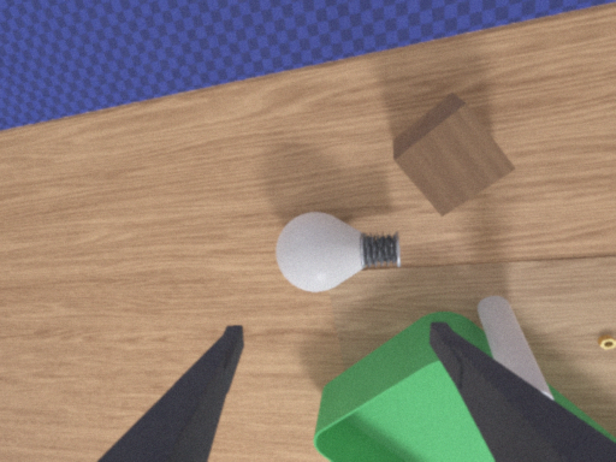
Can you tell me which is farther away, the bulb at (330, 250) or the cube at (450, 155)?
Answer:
The bulb
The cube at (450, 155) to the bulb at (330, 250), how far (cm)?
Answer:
About 9.2 centimeters
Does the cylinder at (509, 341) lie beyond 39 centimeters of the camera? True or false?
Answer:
False
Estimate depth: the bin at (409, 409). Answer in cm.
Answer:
About 35.4 centimeters
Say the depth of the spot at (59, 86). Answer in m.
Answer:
About 1.125 meters
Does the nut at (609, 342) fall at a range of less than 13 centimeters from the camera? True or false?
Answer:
False
